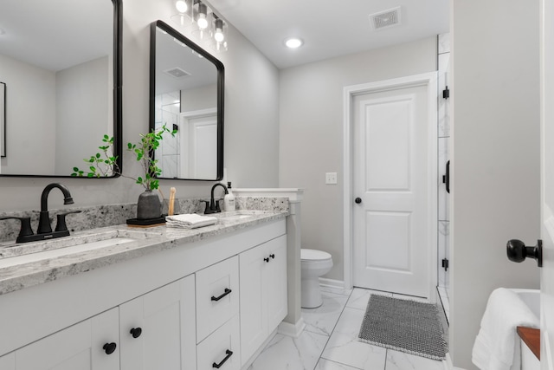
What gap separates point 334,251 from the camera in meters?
2.76

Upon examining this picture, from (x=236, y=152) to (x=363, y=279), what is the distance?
1812mm

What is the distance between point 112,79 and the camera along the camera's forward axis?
4.33 ft

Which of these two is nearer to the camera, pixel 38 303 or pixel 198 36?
pixel 38 303

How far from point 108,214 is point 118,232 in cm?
16

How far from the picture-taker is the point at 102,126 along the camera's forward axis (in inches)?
50.4

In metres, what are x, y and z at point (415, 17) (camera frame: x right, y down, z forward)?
(1.10, -1.34, 2.15)

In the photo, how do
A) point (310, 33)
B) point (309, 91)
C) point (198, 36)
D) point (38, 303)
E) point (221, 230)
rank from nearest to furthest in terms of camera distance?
point (38, 303) → point (221, 230) → point (198, 36) → point (310, 33) → point (309, 91)

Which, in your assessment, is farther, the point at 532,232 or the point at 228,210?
the point at 228,210

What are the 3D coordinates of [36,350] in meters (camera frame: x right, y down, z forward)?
(-0.54, 0.37, 0.61)

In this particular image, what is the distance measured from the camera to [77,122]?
1.20m

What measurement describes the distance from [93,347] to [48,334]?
0.13m

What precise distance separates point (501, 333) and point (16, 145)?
1987 mm

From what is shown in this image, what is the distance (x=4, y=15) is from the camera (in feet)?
3.26

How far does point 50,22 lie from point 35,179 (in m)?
0.66

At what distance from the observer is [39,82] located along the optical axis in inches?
42.7

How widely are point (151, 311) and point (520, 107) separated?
181 cm

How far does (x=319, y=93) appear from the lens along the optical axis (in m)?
2.85

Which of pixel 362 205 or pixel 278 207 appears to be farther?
pixel 362 205

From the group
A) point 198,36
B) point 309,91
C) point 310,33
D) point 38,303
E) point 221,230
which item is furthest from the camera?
point 309,91

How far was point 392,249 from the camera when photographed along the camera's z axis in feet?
8.67

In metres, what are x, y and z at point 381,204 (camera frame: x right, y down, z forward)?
(1.04, 0.20, 2.68)

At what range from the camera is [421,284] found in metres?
2.54
